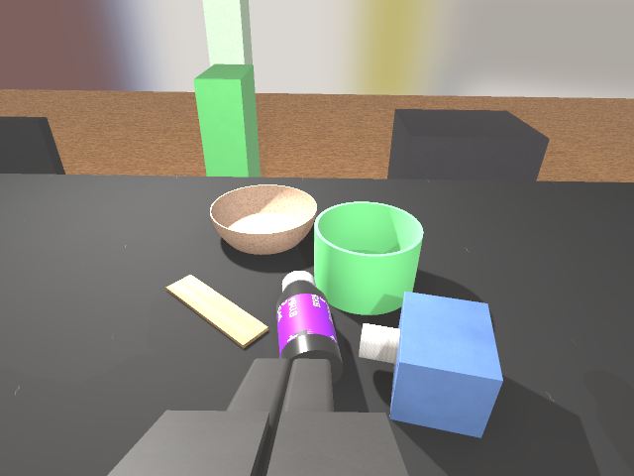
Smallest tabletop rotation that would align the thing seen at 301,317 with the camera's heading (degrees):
8
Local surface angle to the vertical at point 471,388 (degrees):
0
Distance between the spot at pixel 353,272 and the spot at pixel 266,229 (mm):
173
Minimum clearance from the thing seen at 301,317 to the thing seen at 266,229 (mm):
69
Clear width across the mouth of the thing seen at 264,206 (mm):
118
